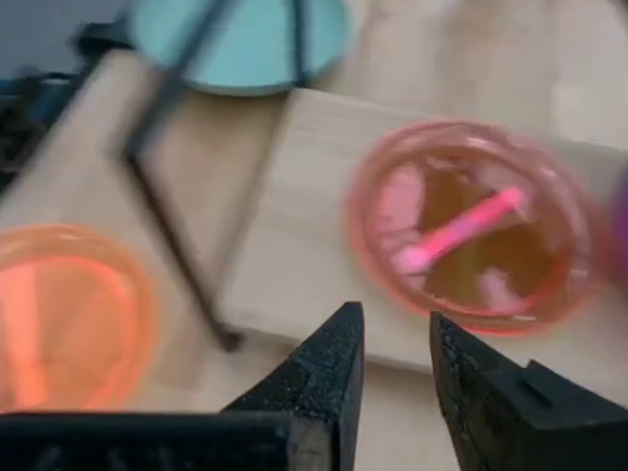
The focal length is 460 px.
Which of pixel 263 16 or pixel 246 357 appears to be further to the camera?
pixel 263 16

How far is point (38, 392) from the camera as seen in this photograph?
0.28 metres

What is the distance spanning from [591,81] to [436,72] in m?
0.15

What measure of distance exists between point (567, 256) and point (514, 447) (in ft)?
0.80

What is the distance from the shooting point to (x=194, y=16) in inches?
17.61

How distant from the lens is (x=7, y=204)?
1.132ft

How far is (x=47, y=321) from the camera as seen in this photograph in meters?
0.30

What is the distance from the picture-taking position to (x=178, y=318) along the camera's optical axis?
299 mm

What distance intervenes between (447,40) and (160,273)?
1.168 feet

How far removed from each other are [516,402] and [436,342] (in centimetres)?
3.4

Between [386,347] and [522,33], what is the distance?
0.40 m

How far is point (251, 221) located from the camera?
28.6cm

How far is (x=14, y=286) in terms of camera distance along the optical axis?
31.0 cm

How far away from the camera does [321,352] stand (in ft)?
0.26

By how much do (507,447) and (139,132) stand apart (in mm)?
131

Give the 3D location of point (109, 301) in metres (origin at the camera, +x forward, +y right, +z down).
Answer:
(0.305, -0.131, 0.043)

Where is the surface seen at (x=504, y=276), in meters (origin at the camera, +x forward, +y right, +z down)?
(0.264, 0.112, 0.024)

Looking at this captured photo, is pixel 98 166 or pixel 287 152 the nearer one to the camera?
pixel 287 152

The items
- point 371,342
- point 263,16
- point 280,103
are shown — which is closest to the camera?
point 371,342

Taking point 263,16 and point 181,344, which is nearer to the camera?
point 181,344

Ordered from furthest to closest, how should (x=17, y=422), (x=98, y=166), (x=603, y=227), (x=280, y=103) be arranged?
(x=280, y=103) → (x=98, y=166) → (x=603, y=227) → (x=17, y=422)

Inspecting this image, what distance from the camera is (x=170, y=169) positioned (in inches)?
14.34

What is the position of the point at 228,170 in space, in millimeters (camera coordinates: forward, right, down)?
(364, -66, -50)
